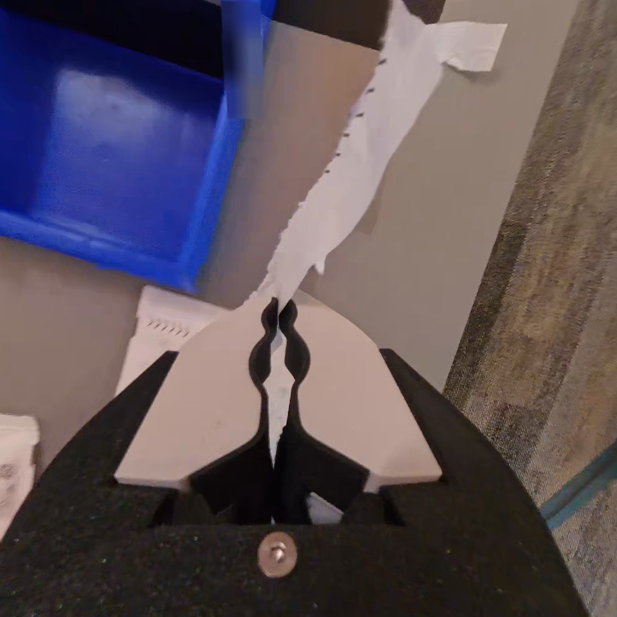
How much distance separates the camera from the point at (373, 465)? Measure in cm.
6.6 centimetres
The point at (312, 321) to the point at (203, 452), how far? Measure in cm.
5.3 centimetres
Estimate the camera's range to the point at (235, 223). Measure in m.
0.263 metres
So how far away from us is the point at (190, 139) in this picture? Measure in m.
0.253 metres
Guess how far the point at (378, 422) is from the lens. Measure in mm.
75 millimetres
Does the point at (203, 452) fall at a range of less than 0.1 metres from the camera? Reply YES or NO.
YES
